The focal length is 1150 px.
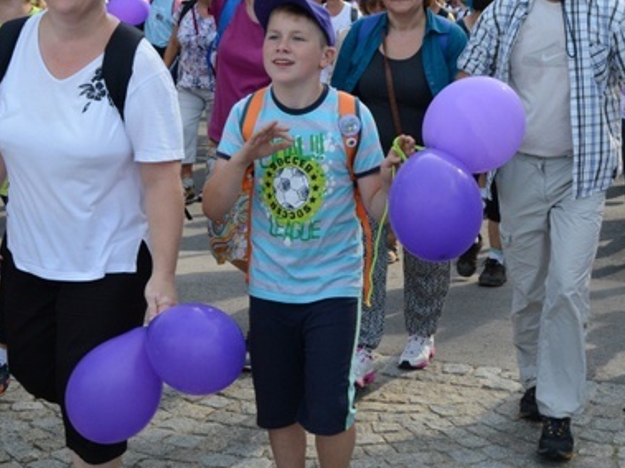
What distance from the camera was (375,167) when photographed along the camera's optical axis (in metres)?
3.58

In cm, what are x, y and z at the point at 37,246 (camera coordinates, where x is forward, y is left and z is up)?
(345, 82, -4)

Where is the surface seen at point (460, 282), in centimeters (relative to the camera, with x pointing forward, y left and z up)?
(740, -96, -31)

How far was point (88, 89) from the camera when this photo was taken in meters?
3.30

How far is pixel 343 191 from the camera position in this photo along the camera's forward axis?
357cm

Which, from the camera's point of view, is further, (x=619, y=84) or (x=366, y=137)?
(x=619, y=84)

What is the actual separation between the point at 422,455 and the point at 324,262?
137 centimetres

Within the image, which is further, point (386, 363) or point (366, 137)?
point (386, 363)

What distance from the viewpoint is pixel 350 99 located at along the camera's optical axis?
3591 millimetres

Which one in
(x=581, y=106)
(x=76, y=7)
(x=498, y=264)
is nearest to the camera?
(x=76, y=7)

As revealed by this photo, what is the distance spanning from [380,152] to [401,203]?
0.21 metres

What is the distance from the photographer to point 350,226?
3.62 meters

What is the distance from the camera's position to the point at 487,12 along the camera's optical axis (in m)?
4.63

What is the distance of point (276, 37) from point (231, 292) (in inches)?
148

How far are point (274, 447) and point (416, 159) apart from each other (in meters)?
1.04

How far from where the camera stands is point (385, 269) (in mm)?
5538

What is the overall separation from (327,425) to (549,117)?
1.70m

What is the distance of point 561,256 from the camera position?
456 cm

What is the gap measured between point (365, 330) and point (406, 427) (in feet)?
2.16

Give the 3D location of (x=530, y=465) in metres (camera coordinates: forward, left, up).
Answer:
(4.53, -0.86, -0.91)

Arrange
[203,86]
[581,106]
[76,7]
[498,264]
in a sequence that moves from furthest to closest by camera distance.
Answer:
[203,86], [498,264], [581,106], [76,7]

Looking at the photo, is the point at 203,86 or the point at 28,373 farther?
the point at 203,86

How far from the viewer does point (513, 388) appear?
5.41 metres
